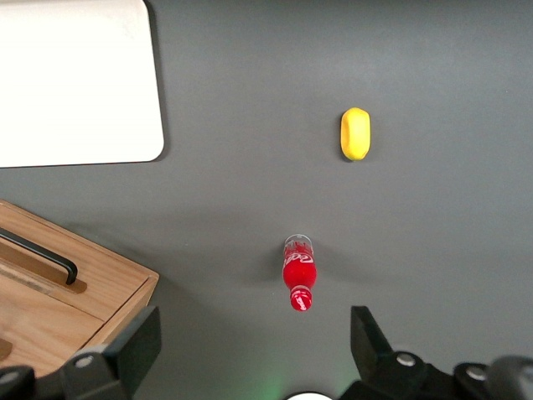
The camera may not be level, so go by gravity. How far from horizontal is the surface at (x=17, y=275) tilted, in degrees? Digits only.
84
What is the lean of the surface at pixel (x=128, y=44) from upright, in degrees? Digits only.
90
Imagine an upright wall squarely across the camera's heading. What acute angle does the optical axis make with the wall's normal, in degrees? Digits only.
76
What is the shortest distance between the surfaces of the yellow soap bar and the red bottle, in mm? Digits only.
153
